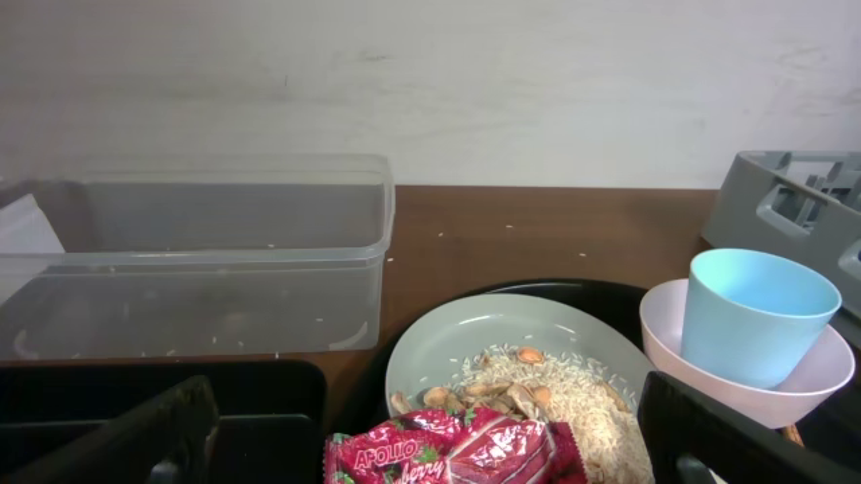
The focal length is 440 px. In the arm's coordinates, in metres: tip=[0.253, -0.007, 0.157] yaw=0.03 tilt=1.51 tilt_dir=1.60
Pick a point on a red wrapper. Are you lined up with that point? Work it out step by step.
Red wrapper: at (451, 451)
Going straight down, the gripper lands: below the picture
Error right in the picture ≈ 0.016 m
Error up in the picture ≈ 0.082 m
Picture right, in the arm's axes = (cos(yaw), sin(yaw)) = (cos(0.03), sin(0.03)) = (1.000, 0.030)
Picture up, in the arm's axes = (-sin(yaw), cos(yaw)) = (-0.030, 1.000)
Move = error right * picture right + error up * picture up = 0.016 * (1.000, 0.030) + 0.082 * (-0.030, 1.000) = (0.014, 0.082) m
Target = tip + move = (0.253, -0.007) + (0.014, 0.082) = (0.267, 0.075) m
Distance to move = sqrt(0.014^2 + 0.082^2) = 0.083 m
Lined up (within 0.02 m)? 0.083 >= 0.02, so no
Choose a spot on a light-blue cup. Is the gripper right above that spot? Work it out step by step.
Light-blue cup: at (754, 316)
Going straight down, the gripper lands: below the picture
Error right in the picture ≈ 0.190 m
Error up in the picture ≈ 0.129 m
Picture right, in the arm's axes = (cos(yaw), sin(yaw)) = (cos(0.03), sin(0.03)) = (1.000, 0.030)
Picture up, in the arm's axes = (-sin(yaw), cos(yaw)) = (-0.030, 1.000)
Move = error right * picture right + error up * picture up = 0.190 * (1.000, 0.030) + 0.129 * (-0.030, 1.000) = (0.186, 0.135) m
Target = tip + move = (0.253, -0.007) + (0.186, 0.135) = (0.439, 0.128) m
Distance to move = sqrt(0.186^2 + 0.135^2) = 0.230 m
Lined up (within 0.02 m)? 0.230 >= 0.02, so no
